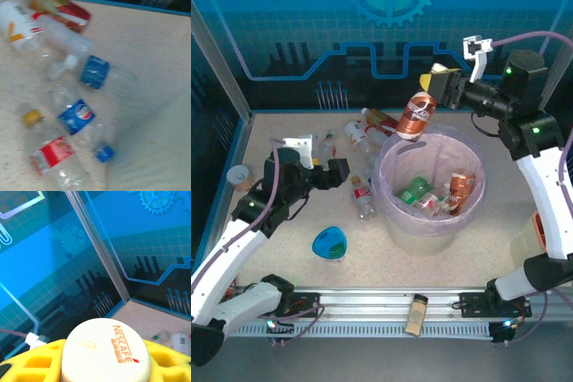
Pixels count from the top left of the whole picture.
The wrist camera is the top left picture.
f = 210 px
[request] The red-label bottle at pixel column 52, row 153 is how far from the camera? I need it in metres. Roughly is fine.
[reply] 0.30 metres.
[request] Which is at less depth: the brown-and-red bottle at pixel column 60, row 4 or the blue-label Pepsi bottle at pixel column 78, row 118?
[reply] Looks like the blue-label Pepsi bottle.
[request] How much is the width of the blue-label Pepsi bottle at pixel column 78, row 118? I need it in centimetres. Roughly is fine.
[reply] 5 centimetres wide.
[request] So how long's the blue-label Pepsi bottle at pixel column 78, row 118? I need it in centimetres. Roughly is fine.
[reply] Around 16 centimetres long.
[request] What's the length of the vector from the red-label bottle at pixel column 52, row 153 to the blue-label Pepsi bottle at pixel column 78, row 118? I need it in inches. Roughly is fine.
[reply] About 3 inches, straight-line.
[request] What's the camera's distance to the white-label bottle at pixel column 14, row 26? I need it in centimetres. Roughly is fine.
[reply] It's 40 centimetres away.
